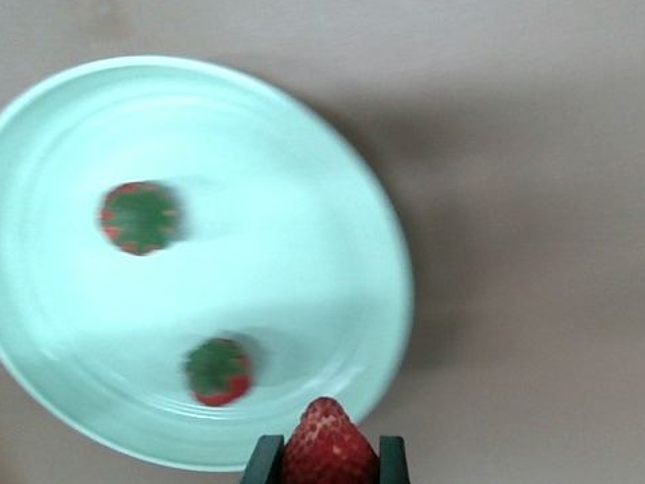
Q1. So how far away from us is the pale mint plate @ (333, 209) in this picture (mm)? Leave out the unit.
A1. 229

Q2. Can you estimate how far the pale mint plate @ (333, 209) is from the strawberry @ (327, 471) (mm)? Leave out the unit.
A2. 121

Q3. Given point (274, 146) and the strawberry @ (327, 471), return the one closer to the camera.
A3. strawberry @ (327, 471)

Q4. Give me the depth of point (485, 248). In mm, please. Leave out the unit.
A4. 236

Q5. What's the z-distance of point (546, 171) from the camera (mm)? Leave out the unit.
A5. 221

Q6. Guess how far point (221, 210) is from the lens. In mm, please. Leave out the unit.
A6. 239

